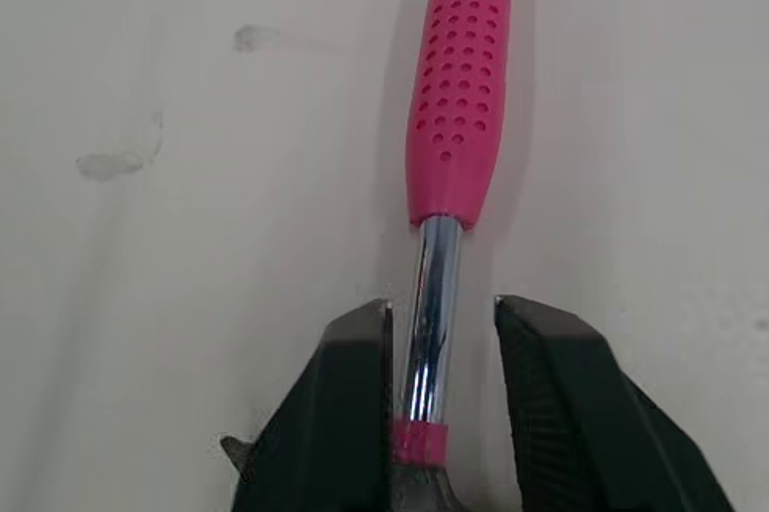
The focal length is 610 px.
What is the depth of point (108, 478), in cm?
12.3
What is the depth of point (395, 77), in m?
0.155
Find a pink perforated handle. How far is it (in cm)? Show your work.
Location: (459, 100)
Opposite edges: (421, 47), (505, 58)
Apparent size = √((505 - 421)² + (58 - 47)²) = 85 px
True size ≈ 2.0 cm
Distance from the camera = focal length × true size / apparent size = 610 × 2.0 / 85 = 14.4 cm
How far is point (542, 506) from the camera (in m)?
0.073
